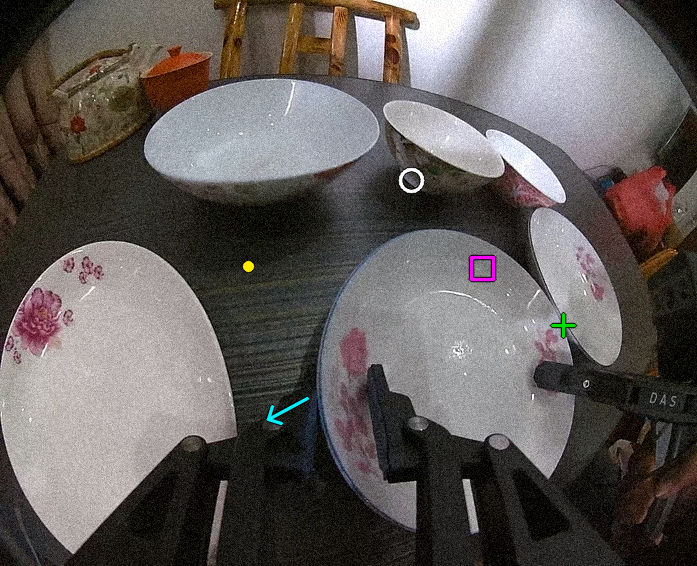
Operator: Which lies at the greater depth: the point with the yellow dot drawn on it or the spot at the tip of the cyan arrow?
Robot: point with the yellow dot drawn on it
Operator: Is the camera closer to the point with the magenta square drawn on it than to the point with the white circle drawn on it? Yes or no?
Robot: Yes.
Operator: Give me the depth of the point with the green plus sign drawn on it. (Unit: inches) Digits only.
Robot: 5.7
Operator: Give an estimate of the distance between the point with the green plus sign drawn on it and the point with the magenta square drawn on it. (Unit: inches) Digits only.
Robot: 3.1
